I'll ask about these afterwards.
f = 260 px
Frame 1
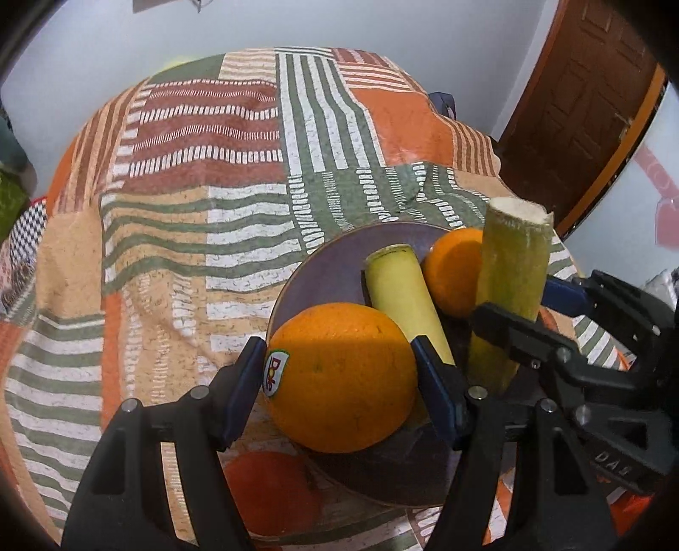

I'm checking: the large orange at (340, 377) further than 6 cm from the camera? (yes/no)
yes
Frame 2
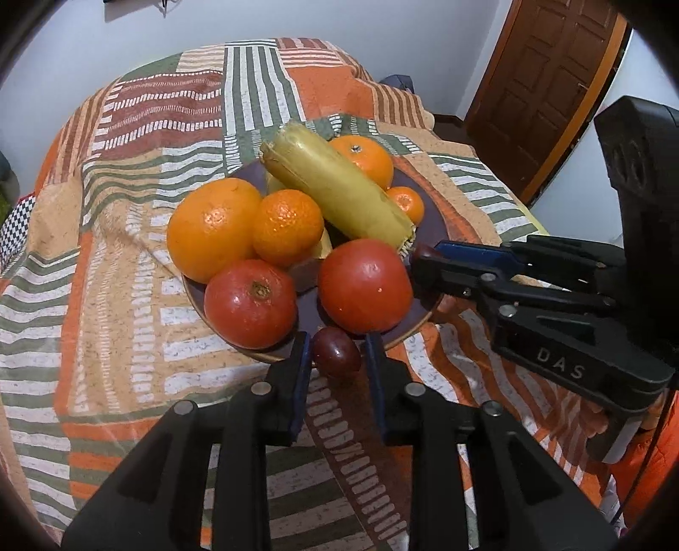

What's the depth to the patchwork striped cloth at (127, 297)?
14.0 cm
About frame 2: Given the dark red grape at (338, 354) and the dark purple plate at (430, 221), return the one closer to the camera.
the dark red grape
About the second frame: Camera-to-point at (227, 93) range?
28.3 cm
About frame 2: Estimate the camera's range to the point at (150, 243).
15.6 cm
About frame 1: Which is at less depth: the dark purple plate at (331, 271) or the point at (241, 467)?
the point at (241, 467)
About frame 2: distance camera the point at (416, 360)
14.1 cm
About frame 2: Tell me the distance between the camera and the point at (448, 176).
26.1 cm
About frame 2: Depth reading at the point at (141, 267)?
15.4 cm
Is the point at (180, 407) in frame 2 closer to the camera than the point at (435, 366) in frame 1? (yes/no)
yes
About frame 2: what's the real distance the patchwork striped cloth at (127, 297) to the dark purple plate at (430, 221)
23.4 cm
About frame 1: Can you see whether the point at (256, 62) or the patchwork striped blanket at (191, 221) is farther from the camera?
the point at (256, 62)
